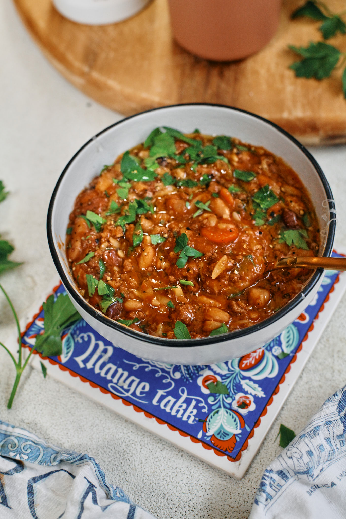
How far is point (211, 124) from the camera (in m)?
0.546
